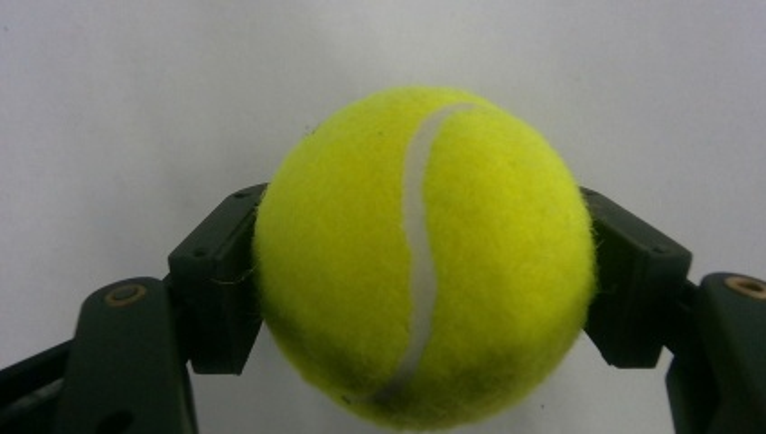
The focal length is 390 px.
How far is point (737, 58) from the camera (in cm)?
11.6
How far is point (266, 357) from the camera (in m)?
0.13
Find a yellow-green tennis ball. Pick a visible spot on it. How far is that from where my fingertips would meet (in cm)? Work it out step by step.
Where the fingertips would meet: pixel (413, 239), depth ≈ 11.2 cm
Yellow-green tennis ball: pixel (423, 241), depth ≈ 6.2 cm
Forward = object depth - fingertip depth = 6.2 - 11.2 = -5.0 cm
Right of the fingertips ≈ -0.2 cm
Down from the fingertips ≈ -0.3 cm
Total distance = √(forward² + right² + down²) = √((-5.0)² + (-0.2)² + (-0.3)²) = 5.0 cm
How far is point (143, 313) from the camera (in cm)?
6.5
